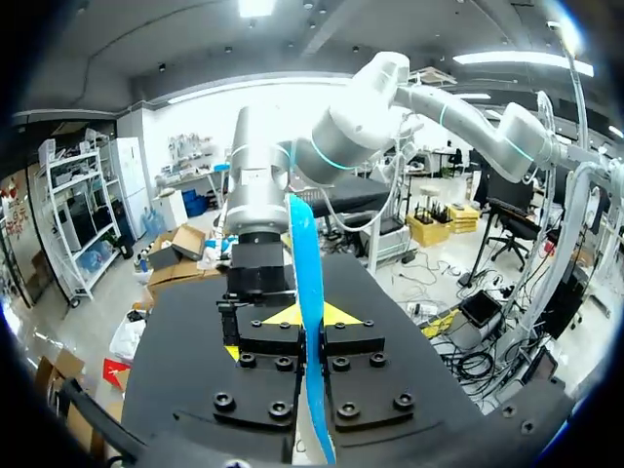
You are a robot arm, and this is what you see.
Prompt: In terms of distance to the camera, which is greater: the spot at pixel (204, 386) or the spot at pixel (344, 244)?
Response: The spot at pixel (344, 244)

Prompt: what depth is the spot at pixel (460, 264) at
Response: About 1.66m

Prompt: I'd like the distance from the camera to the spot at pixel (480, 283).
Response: About 1.38m

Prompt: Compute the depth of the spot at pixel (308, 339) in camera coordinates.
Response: About 0.09m

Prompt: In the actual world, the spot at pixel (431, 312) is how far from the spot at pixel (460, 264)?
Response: About 0.80m

